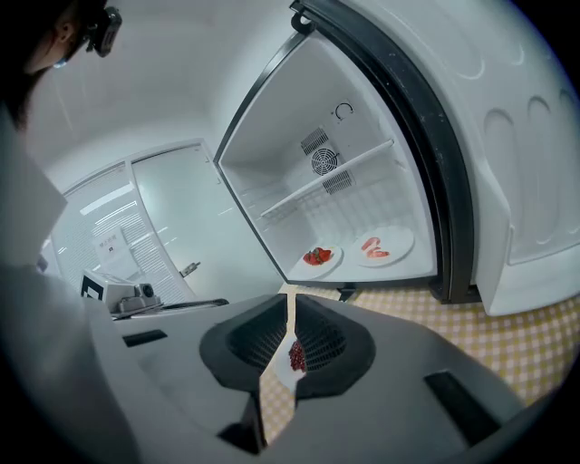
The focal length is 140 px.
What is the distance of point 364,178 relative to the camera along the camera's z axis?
0.35m

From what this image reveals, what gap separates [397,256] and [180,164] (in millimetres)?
2021

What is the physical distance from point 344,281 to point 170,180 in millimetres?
1829

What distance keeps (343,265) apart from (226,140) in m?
0.43

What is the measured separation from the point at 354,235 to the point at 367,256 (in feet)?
0.53

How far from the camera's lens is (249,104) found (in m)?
0.21

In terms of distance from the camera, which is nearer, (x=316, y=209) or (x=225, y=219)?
(x=316, y=209)

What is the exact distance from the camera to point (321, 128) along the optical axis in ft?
1.12

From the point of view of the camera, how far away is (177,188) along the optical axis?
122.8 centimetres

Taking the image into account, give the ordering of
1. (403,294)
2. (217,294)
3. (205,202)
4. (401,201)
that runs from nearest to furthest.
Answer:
(403,294) → (401,201) → (217,294) → (205,202)

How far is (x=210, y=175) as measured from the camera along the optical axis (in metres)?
1.51

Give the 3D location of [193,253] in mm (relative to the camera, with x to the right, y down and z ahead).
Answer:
(-996, 261, 1219)

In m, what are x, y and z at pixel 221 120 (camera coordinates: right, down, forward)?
(-0.886, -1.371, 1.378)

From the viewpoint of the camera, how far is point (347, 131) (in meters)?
0.31

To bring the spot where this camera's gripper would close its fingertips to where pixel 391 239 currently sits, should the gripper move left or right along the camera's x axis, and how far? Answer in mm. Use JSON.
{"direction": "right", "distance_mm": 243}

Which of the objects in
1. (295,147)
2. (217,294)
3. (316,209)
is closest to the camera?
(295,147)

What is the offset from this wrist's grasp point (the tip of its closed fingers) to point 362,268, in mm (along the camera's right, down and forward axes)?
(164, 37, 169)

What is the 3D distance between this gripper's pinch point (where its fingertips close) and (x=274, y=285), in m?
1.77

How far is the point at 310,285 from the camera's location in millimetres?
370

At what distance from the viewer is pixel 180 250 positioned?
1.14 m

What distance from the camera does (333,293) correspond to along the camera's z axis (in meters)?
0.34

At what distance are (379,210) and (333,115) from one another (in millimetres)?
300

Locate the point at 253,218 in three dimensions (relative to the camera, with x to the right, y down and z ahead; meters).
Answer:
(-0.109, -0.026, 0.389)

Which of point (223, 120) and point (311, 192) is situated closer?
point (311, 192)

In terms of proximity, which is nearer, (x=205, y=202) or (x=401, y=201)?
(x=401, y=201)

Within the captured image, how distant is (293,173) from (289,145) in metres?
0.10

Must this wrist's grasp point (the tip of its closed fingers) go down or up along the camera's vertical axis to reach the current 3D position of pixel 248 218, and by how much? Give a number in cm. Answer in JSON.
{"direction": "up", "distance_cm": 8.0}
